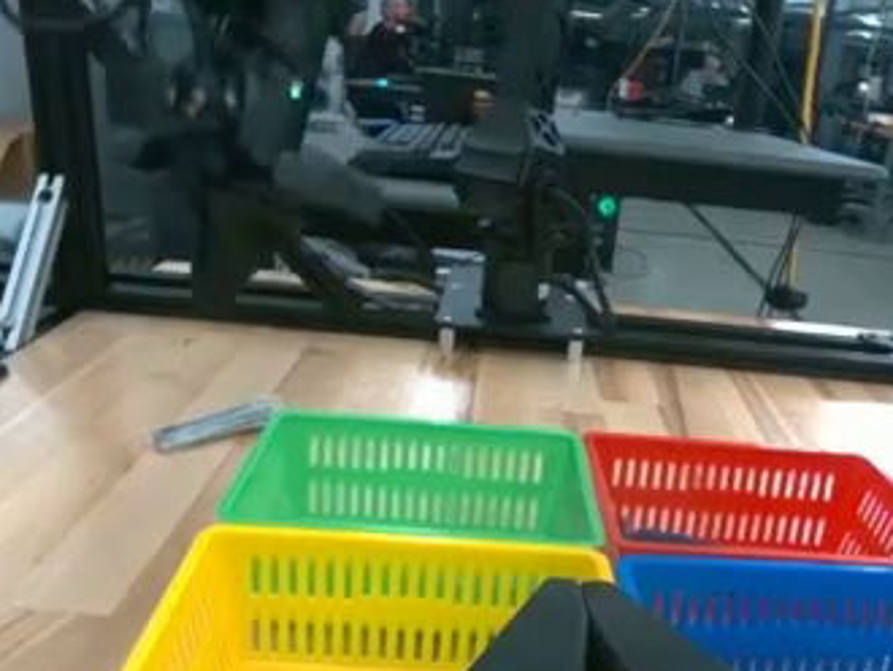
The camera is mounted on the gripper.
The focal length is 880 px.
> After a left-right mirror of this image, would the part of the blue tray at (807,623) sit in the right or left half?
left
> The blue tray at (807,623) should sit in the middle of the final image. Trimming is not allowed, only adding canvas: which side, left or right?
right
